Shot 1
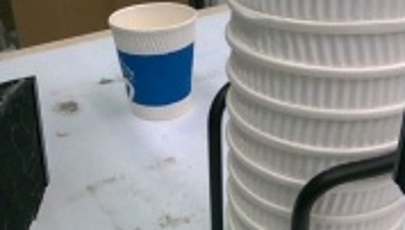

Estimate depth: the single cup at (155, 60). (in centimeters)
43.6 centimetres

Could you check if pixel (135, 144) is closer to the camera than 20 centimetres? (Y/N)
N

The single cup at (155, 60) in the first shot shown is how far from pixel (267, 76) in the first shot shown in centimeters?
27.5 centimetres

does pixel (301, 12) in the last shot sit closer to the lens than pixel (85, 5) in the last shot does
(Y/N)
Y

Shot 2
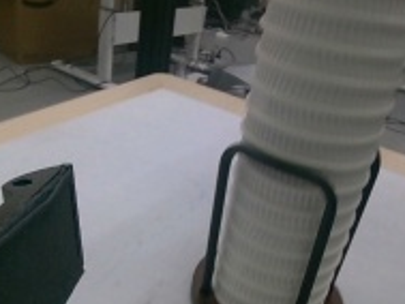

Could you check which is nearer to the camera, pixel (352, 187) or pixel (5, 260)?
pixel (5, 260)

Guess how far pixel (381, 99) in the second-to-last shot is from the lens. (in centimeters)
16.3 centimetres

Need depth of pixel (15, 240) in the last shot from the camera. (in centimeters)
6.9 centimetres

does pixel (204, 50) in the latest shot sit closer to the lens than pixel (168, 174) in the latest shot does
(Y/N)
N

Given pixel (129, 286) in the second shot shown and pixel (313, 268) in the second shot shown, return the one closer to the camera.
pixel (313, 268) in the second shot shown

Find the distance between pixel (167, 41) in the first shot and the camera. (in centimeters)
43.0 centimetres

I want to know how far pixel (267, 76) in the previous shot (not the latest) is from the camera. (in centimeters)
17.0 centimetres

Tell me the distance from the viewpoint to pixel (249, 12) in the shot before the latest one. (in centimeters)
16.6 centimetres

